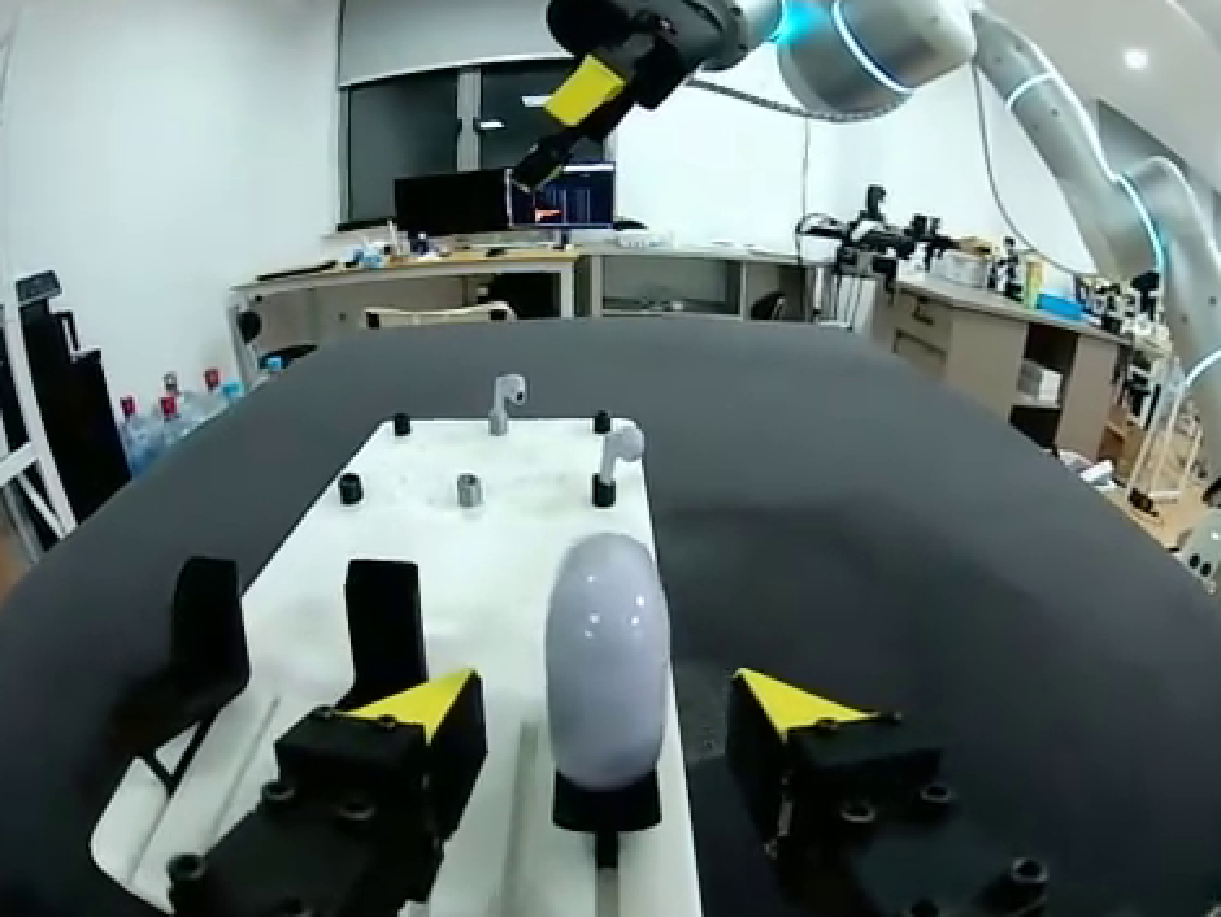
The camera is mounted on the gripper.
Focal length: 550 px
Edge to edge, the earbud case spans 0.022 m.
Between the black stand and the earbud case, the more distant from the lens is the black stand.
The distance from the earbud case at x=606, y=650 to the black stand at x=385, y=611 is 0.072 m.
